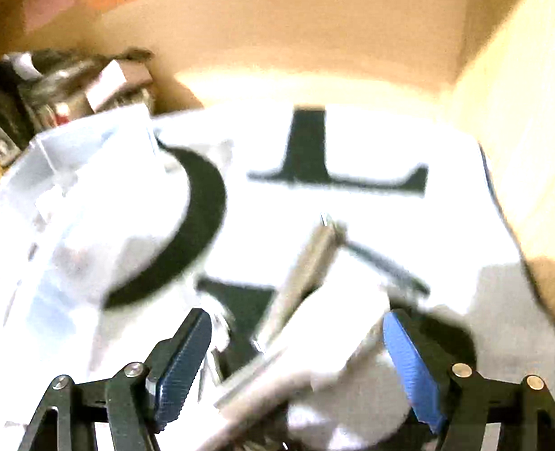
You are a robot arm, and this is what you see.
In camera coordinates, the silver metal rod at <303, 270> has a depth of 174 millimetres.
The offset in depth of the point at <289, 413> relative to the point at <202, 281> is -61 millimetres.
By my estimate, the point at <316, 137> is 289 millimetres from the camera.
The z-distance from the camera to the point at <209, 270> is 189 millimetres.
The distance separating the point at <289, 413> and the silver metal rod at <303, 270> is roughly 88 millimetres.
